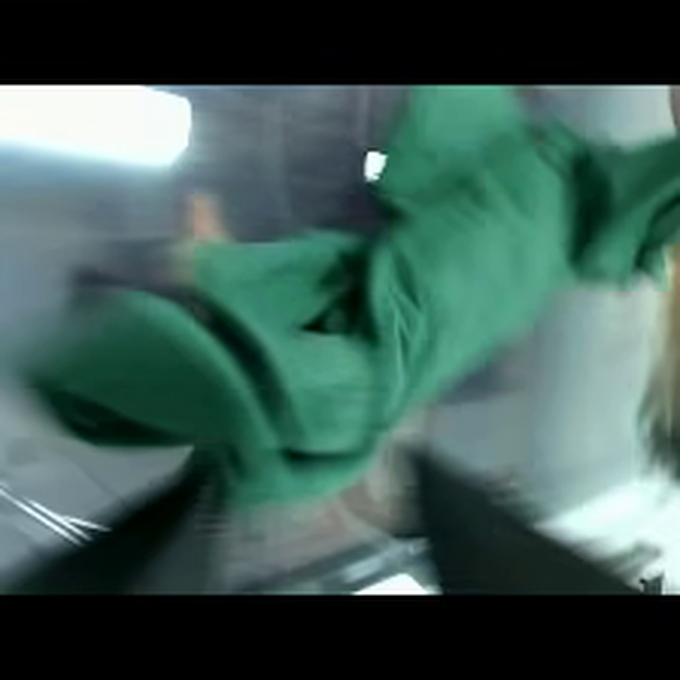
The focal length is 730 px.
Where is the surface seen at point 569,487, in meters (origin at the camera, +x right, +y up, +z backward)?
(0.227, -0.122, -0.657)

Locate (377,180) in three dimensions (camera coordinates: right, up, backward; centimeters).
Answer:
(3.4, 9.6, -40.8)

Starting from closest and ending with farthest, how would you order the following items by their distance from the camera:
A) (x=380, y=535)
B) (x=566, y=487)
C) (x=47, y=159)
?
(x=47, y=159), (x=380, y=535), (x=566, y=487)

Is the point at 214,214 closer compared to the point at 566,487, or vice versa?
the point at 214,214

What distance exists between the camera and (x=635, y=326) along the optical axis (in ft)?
2.326

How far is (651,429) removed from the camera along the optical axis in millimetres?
784

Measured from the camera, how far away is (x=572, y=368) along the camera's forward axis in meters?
0.620

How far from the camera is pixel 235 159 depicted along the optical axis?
33.9cm

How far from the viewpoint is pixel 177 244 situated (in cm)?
32.2

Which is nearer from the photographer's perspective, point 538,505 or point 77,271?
point 77,271

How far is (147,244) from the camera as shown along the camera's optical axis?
12.24 inches

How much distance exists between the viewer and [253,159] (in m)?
0.347

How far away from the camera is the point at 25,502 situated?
29.1 centimetres

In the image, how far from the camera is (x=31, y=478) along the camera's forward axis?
0.957 ft

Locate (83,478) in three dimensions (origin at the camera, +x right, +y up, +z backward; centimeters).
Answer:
(-9.8, -5.3, -30.7)

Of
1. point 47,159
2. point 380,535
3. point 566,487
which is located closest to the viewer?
point 47,159

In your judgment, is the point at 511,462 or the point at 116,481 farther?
the point at 511,462

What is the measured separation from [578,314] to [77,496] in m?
0.452

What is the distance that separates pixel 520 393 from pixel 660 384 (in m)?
0.311

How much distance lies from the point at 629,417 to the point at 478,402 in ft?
0.991

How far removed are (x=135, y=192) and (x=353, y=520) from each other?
0.778 ft

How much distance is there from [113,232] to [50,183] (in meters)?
0.032

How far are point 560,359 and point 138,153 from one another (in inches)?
16.31
